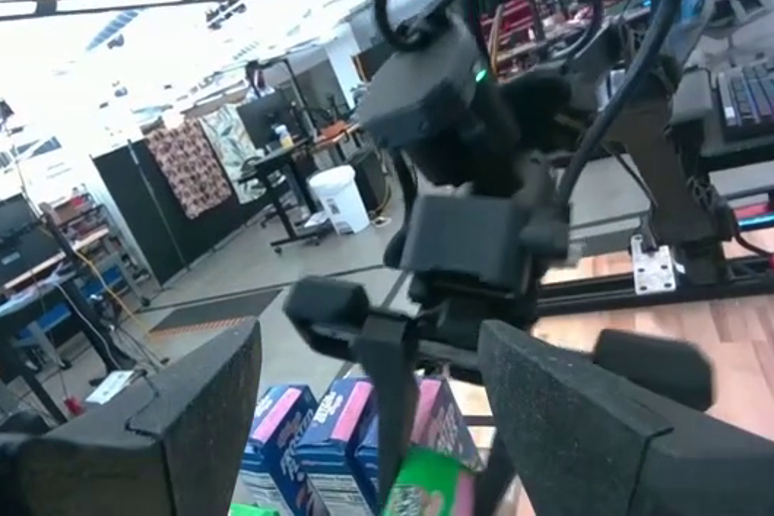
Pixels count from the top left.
Tell me the width of the white bin at (336, 198) in the real world. [feet] Return JSON.
Answer:
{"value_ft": 1.2}
Tell me the actual length of the white bin at (336, 198). [feet] Return JSON.
Answer:
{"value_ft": 2.1}
